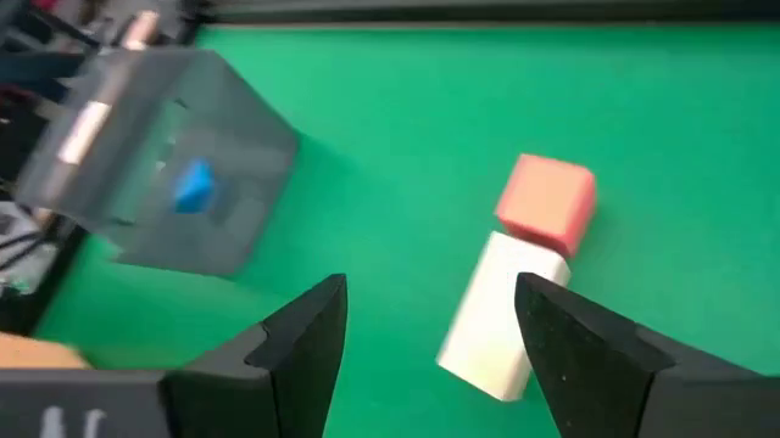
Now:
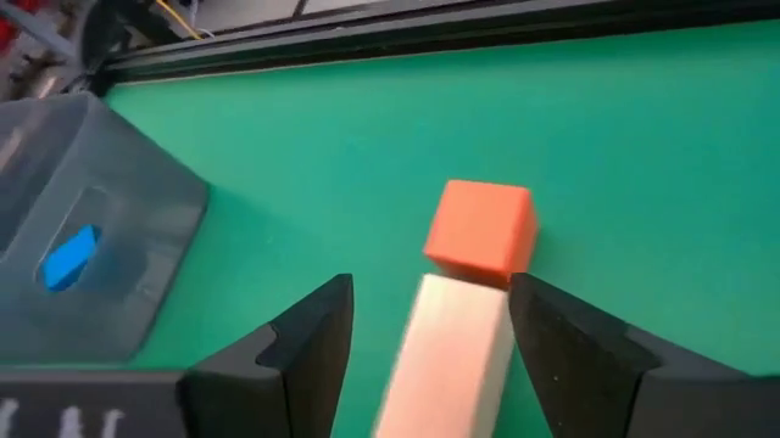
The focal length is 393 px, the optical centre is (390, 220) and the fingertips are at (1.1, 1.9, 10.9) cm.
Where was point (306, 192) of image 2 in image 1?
[389, 148]
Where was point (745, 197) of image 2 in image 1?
out of view
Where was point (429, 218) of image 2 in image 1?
[502, 184]
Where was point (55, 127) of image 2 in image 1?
[175, 77]
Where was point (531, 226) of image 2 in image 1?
[591, 204]
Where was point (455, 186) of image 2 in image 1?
[526, 160]
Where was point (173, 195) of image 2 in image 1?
[272, 142]
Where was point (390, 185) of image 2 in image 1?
[465, 149]
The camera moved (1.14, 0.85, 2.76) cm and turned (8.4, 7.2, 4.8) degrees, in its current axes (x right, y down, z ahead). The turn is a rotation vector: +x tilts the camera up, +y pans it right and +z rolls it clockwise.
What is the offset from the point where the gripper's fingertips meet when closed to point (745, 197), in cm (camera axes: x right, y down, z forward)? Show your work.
Match in image 1: out of view, so can't triangulate
Estimated depth ~ 13.3 cm
Right of the camera ~ 12.2 cm
Down from the camera ~ -0.8 cm
From the fingertips = (right, down, depth) - fingertips = (12.2, -0.8, 13.3) - (1.1, 1.9, 10.9) = (11.1, -2.7, 2.4) cm
Would the fingertips close on that exact spot? no
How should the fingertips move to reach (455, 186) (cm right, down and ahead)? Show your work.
Match in image 1: (526, 160)
Lens distortion: small
With the camera's turn undone = (526, 160) rotated by (-8.4, -7.2, -4.8) degrees = (469, 211)
Parallax in y = 211 - 186 = 25 px
Pixels from centre = 211 - 220 = -9 px
Depth = (focal length * move down - pixels from centre * move ahead) / parallax = (393 * 0.85 - (-9) * 2.76) / 25 = (334.05 - (-24.84)) / 25 = 358.89 / 25 = 14.4 cm
Right of the camera = (x - centre x) * depth / focal length = (455 - 390) * 14.4 / 393 = 2.4 cm
Down from the camera = (y - centre y) * depth / focal length = (186 - 220) * 14.4 / 393 = -1.2 cm
From the fingertips = (right, down, depth) - fingertips = (2.4, -1.2, 14.4) - (1.1, 1.9, 10.9) = (1.3, -3.1, 3.5) cm
Would the fingertips close on that exact spot? no
